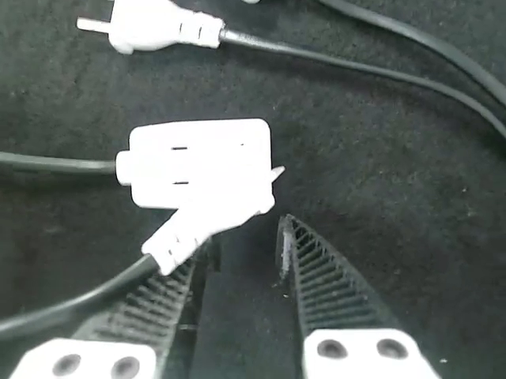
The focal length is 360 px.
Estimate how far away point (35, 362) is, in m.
0.07
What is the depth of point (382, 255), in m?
0.13
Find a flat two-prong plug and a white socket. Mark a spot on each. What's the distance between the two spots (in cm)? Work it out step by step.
Flat two-prong plug: pixel (158, 28), depth ≈ 12.7 cm
White socket: pixel (198, 162), depth ≈ 11.7 cm
Difference in the image plane ≈ 5.1 cm
Depth difference = 12.7 - 11.7 = 1.0 cm
Straight-line distance = sqrt(difference in the image plane^2 + depth difference^2) = sqrt(5.1^2 + 1.0^2) = 5.2 cm
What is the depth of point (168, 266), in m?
0.10
